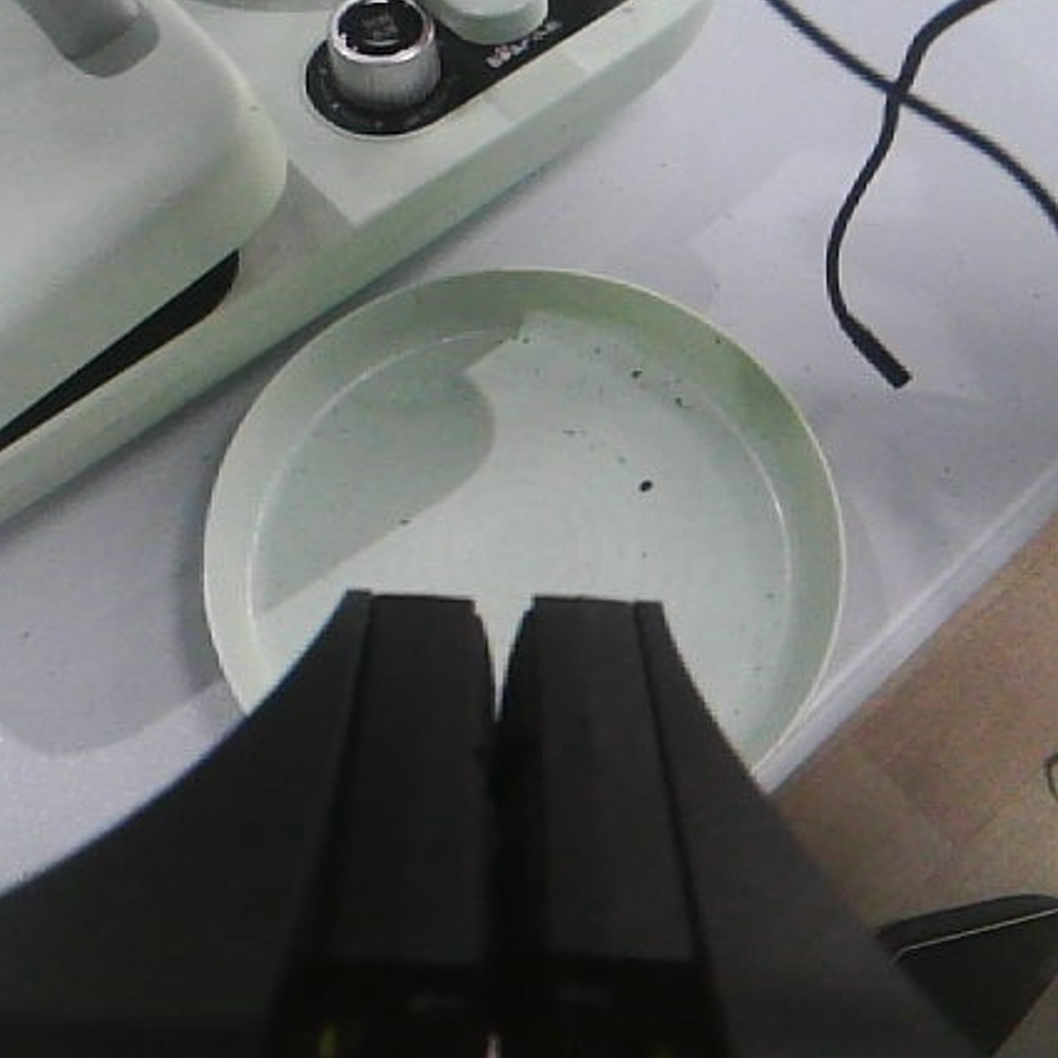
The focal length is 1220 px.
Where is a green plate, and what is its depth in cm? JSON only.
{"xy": [499, 439], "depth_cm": 38.8}
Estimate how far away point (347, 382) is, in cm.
39.5
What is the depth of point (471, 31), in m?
0.354
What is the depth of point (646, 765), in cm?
8.7
